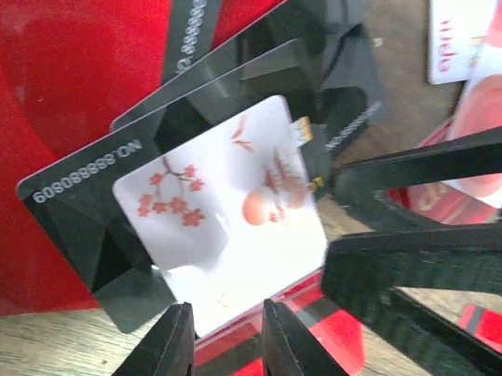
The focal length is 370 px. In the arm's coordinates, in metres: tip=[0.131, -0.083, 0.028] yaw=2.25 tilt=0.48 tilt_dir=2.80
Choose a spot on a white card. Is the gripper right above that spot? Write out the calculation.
White card: pixel (221, 212)
Where the gripper would land: (201, 290)
Gap right in the picture ≈ 0.007 m
Gap up in the picture ≈ 0.024 m
Picture right, in the arm's axes = (cos(yaw), sin(yaw)) = (cos(2.25), sin(2.25)) = (-0.628, 0.778)
Picture up, in the arm's axes = (-sin(yaw), cos(yaw)) = (-0.778, -0.628)
Move = gap right · picture right + gap up · picture up = 0.007 · (-0.628, 0.778) + 0.024 · (-0.778, -0.628) = (-0.023, -0.010) m
Goal = tip + move = (0.131, -0.083) + (-0.023, -0.010) = (0.108, -0.093) m
Distance to move = √((-0.023)² + (-0.010)²) = 0.025 m
Lined up (within 0.02 m)? 0.025 ≥ 0.02, so no
